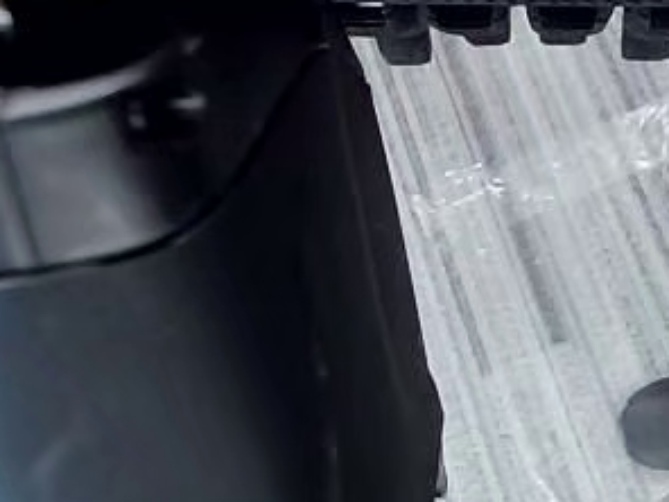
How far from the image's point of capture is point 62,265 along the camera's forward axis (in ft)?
0.173

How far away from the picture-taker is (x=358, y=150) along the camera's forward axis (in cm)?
6.8

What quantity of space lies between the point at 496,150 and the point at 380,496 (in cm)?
61.0

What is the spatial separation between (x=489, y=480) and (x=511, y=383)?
84mm

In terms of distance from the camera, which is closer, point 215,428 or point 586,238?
point 215,428

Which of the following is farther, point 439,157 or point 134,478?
point 439,157

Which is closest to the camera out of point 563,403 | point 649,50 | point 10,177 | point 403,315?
point 10,177

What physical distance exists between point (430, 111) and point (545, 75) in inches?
4.80

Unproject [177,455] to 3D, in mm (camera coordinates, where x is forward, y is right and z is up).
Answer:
(57, -11, -15)

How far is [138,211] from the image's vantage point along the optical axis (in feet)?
0.161

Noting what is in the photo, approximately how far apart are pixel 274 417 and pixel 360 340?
1.3cm

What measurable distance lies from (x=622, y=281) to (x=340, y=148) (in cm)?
57.9

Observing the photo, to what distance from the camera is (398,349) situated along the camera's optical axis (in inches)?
2.98

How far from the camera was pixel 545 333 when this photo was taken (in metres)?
0.606

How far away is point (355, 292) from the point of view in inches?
2.59

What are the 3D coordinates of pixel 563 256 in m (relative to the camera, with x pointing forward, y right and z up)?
(0.607, 0.209, -0.007)

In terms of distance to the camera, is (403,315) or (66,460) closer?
(66,460)

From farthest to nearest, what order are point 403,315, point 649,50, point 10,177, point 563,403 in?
point 563,403 > point 649,50 > point 403,315 > point 10,177

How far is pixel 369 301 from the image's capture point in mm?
69

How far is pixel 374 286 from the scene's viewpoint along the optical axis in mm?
70

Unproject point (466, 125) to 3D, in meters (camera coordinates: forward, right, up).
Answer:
(0.664, 0.131, 0.124)

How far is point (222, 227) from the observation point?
0.050 metres

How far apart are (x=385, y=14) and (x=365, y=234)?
0.163 ft
